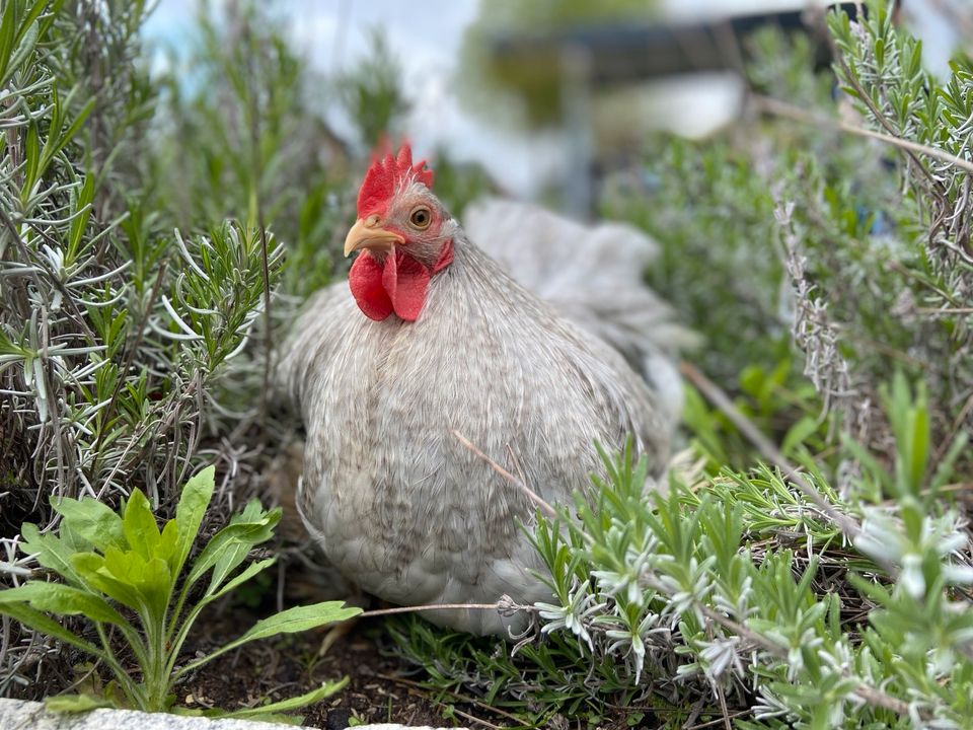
Question: Between the surface at column 233, row 270 and the surface at column 391, row 214, what's the distance in centimetres?
Answer: 8.6 centimetres.

Question: Tell me the distance from the viewpoint to the broad green leaf at pixel column 285, row 626. (in centimetres)
Answer: 54.9 centimetres.

Question: 100 centimetres: is the chicken farther than that from the camera? True or false?
Answer: False.

